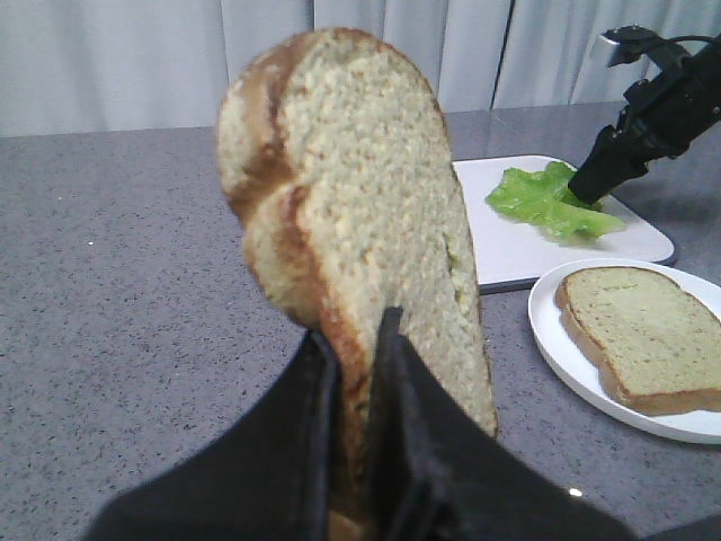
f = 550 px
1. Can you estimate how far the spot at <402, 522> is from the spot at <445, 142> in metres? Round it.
0.12 m
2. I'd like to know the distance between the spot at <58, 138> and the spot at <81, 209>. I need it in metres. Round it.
0.20 m
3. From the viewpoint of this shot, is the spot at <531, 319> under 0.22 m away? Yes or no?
no
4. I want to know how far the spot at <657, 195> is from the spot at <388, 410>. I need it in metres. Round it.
0.63 m
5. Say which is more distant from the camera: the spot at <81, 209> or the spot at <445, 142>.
the spot at <81, 209>
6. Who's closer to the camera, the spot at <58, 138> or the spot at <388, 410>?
the spot at <388, 410>
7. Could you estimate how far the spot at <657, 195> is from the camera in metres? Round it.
0.62 m
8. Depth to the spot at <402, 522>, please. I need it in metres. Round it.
0.07 m
